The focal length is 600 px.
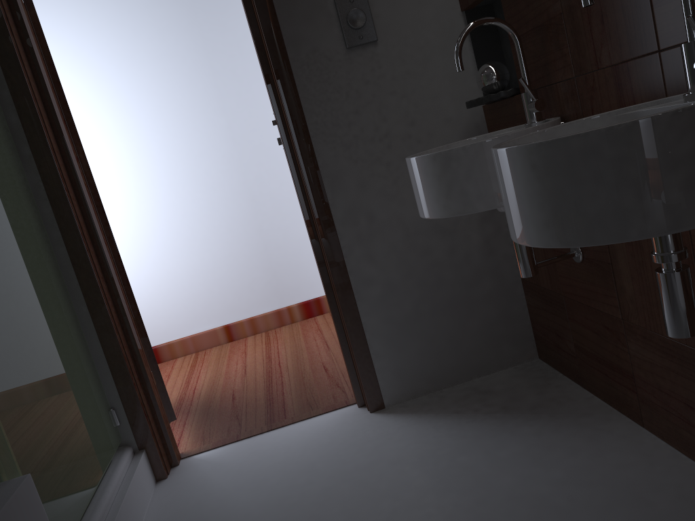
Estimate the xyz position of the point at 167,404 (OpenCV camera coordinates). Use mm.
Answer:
(-671, 539, 2251)

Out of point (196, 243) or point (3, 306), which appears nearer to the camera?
point (3, 306)

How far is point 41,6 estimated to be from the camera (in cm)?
327

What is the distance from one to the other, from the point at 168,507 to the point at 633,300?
4.96 ft

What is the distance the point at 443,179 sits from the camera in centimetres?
149

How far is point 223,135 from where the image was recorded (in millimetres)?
3503

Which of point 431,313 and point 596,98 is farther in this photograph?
point 431,313

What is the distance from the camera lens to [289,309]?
368cm

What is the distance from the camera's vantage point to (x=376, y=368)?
7.11 ft

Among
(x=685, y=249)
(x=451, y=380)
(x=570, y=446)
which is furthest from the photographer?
(x=451, y=380)

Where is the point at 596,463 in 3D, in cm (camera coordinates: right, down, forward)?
(64, 52, 154)

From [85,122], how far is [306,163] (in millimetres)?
1961

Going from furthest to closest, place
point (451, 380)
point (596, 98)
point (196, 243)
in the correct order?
point (196, 243) > point (451, 380) > point (596, 98)

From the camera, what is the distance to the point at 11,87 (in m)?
1.87

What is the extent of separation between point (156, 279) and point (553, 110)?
2625 millimetres

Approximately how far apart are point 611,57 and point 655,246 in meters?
0.50

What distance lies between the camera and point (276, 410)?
2.44 metres

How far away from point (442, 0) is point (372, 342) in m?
1.19

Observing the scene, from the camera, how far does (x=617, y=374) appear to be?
5.56ft

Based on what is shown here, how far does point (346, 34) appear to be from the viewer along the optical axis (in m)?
1.98

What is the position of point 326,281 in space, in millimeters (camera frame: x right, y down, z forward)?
(-77, 77, 2173)

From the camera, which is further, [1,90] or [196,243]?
[196,243]

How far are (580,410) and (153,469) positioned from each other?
1.44m
